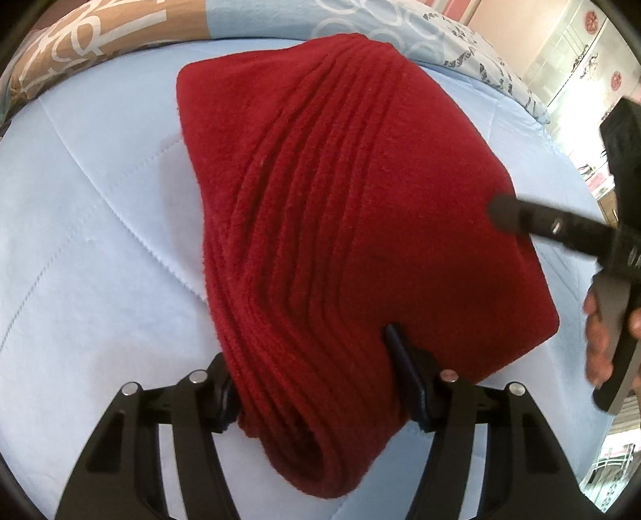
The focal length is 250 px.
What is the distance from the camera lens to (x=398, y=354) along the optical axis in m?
0.081

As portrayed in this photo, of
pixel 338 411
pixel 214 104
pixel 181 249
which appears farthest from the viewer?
pixel 181 249

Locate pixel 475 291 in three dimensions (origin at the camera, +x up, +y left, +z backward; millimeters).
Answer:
(-14, -69, -95)

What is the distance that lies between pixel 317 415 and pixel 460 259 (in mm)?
83

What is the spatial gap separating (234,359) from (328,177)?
70 millimetres

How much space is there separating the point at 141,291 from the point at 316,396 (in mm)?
106

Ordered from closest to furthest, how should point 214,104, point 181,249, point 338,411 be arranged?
point 338,411, point 214,104, point 181,249

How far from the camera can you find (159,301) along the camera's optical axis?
0.358ft

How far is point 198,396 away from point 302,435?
0.118 ft

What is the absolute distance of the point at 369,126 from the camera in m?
0.095

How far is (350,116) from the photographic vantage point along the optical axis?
9.3cm

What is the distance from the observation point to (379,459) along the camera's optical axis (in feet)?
0.320

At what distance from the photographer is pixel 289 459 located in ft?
0.219

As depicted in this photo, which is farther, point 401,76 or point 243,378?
point 401,76

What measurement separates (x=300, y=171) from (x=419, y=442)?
5.87 inches

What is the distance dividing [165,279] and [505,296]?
6.87 inches

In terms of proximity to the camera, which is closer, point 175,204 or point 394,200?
point 394,200

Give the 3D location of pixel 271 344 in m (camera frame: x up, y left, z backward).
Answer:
(-0.027, 0.016, -0.075)

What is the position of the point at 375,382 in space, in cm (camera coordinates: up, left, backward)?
(-4.2, -1.9, -7.7)

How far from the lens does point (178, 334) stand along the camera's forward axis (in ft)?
0.343

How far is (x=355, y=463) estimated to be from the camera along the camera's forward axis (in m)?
0.069

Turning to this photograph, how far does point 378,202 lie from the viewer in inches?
3.54
